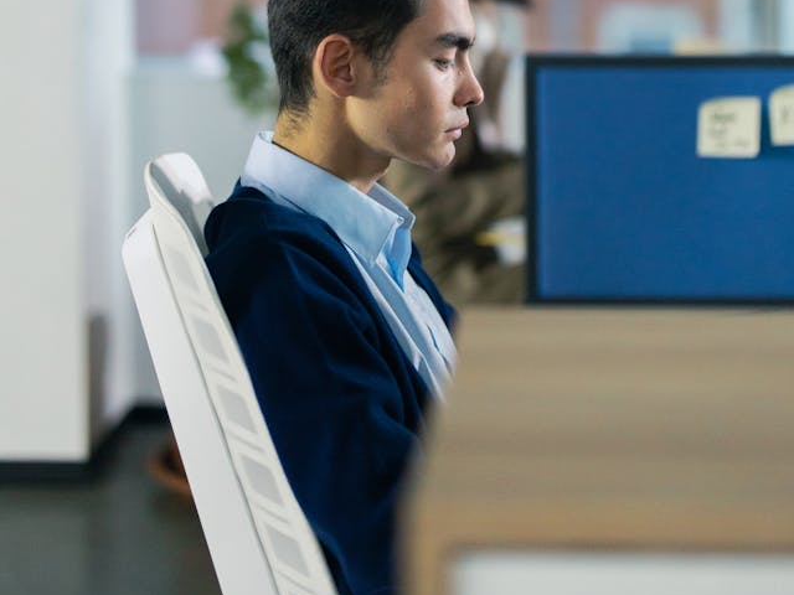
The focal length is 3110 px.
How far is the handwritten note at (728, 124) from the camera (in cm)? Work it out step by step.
Edges: (696, 128), (761, 128)
Physical size ≈ 8.5 cm
Size in pixels = 761 − 696 = 65 px
Distance = focal length × physical size ÷ size in pixels = 3110 × 8.5 ÷ 65 = 406.7 cm
